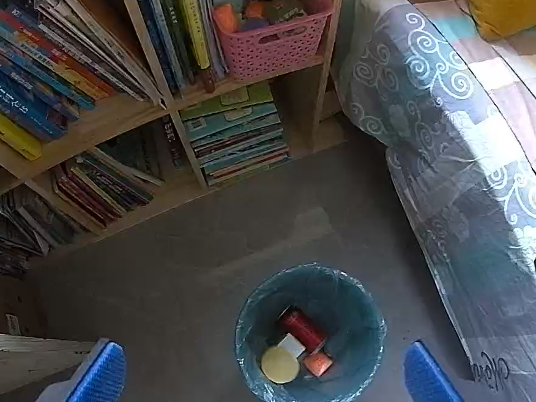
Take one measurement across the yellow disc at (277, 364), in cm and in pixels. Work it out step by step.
True span ≈ 7.8 cm
Edges: (265, 351), (292, 379)
Span in the image = √((292 − 265)² + (379 − 351)²) = 39 px
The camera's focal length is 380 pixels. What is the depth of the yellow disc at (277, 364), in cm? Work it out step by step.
Depth = focal length × true span / span in the image = 380 × 7.8 / 39 = 76.0 cm
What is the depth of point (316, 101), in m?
0.75
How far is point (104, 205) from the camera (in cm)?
82.2
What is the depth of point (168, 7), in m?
0.41
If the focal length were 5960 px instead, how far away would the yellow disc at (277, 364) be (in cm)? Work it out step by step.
Depth = focal length × true span / span in the image = 5960 × 7.8 / 39 = 1192.0 cm
